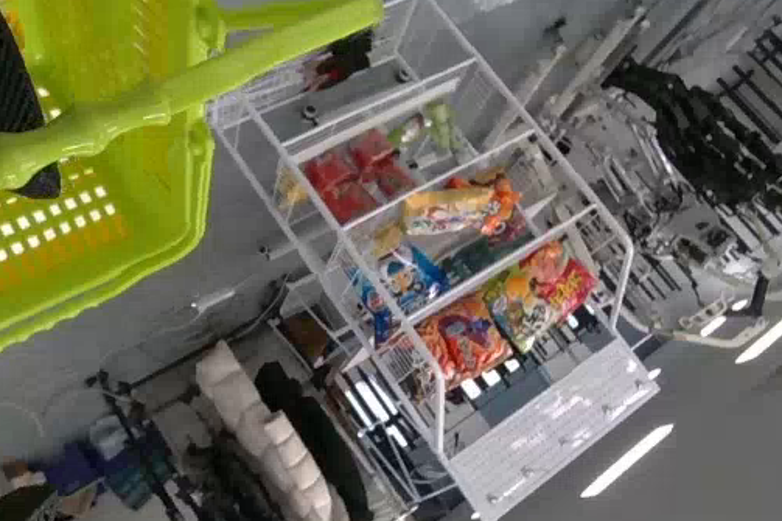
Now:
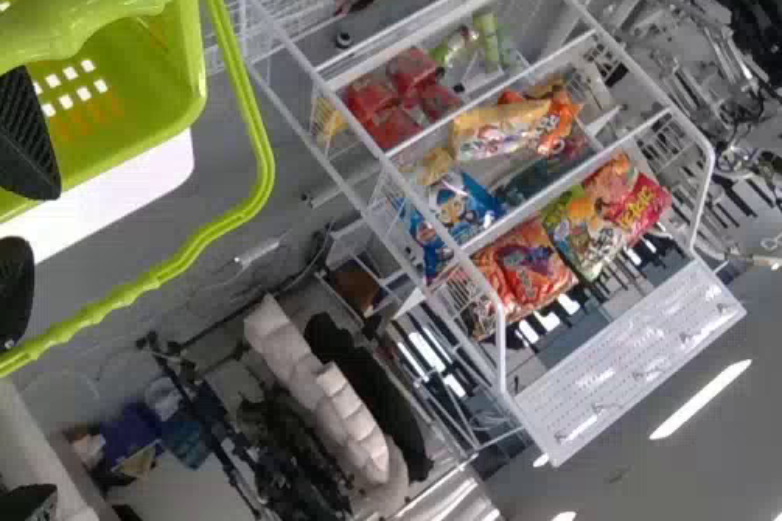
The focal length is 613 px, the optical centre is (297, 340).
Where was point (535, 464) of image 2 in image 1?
[472, 517]
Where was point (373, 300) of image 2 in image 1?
[324, 352]
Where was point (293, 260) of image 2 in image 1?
[248, 308]
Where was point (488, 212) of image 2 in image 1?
[434, 283]
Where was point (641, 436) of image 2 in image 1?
[571, 493]
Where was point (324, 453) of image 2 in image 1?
[268, 500]
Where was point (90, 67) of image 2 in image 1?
[102, 193]
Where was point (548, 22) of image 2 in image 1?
[496, 106]
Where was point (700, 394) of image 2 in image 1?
[627, 455]
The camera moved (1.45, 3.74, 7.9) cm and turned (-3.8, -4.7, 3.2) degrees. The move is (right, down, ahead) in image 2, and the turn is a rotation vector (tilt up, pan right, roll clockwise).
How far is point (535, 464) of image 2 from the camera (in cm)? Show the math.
Match in image 1: (472, 517)
Lens distortion: small
With the camera's turn undone = (472, 517) rotated by (3.8, 4.7, -3.2) degrees = (533, 466)
Parallax in x = 533 − 535 = -2 px, too small to triangulate
Depth by eye ≈ 760.7 cm
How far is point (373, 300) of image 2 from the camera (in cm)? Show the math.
Match in image 1: (324, 352)
Lens distortion: small
With the camera's turn undone = (324, 352) rotated by (3.8, 4.7, -3.2) degrees = (374, 308)
Parallax in y = 308 − 300 = 8 px, too small to triangulate
Depth by eye ≈ 387.2 cm
